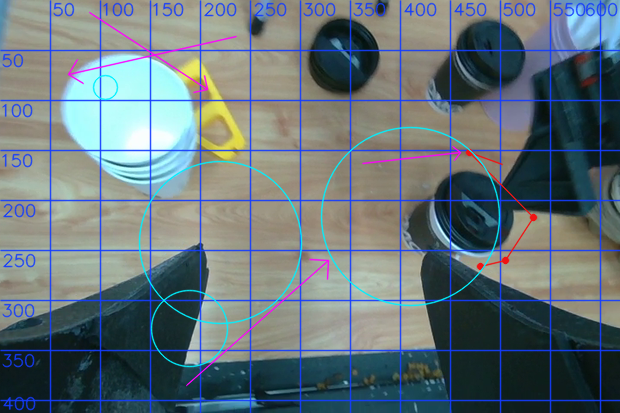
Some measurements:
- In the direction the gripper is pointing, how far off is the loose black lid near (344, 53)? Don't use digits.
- thirty-nine centimetres
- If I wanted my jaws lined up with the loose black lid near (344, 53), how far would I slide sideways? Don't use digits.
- right: three centimetres
